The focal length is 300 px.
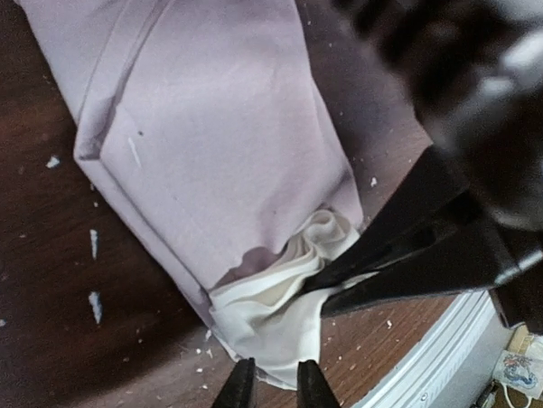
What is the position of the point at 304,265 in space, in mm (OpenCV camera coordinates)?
(13, 24, 116)

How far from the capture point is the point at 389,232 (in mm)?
95

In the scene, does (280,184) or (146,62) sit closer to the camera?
(146,62)

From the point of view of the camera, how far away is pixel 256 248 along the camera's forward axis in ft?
0.376

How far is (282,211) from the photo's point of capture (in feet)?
0.388

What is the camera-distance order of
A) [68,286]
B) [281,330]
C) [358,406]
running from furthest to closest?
[358,406] > [281,330] > [68,286]

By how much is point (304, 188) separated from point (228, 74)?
0.053 m

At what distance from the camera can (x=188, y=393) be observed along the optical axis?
0.112 metres

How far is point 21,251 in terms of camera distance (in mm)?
74

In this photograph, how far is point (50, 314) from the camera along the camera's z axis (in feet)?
0.263

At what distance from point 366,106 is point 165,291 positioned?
13.0cm

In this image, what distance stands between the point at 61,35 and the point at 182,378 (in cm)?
13.7

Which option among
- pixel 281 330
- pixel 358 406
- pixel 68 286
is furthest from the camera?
pixel 358 406

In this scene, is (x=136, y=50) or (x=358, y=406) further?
(x=358, y=406)

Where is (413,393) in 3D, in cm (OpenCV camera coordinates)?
(13.8, 18.3, 23.3)

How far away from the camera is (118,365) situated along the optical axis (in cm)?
9.5

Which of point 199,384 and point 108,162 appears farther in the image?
point 199,384

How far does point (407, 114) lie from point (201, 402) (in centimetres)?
19.6

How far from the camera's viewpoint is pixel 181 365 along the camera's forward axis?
0.359ft

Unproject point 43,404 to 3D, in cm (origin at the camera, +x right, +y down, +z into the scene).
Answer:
(-9.0, 7.7, 7.7)

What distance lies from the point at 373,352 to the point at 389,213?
0.134 m

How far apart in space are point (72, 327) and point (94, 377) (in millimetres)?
24

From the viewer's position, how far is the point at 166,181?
0.099m
